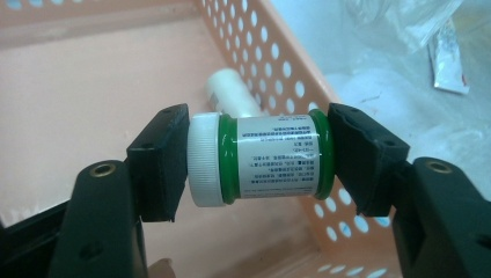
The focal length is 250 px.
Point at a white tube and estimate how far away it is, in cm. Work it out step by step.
Location: (232, 94)
Opposite edges: (213, 109), (246, 88)
Apparent size = √((246 − 213)² + (109 − 88)²) = 39 px
Real size ≈ 2.9 cm
Distance = focal length × real size ÷ apparent size = 250 × 2.9 ÷ 39 = 18.6 cm
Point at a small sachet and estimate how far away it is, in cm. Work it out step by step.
Location: (447, 64)
Opposite edges: (432, 63), (460, 55)
Apparent size = √((460 − 432)² + (63 − 55)²) = 29 px
Real size ≈ 3.0 cm
Distance = focal length × real size ÷ apparent size = 250 × 3.0 ÷ 29 = 25.9 cm
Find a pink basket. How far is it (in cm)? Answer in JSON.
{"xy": [87, 97], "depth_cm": 19.5}
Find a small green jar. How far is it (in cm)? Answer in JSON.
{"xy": [272, 158], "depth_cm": 8.9}
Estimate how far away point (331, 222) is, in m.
0.148
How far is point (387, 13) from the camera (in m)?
0.295
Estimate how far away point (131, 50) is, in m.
0.221
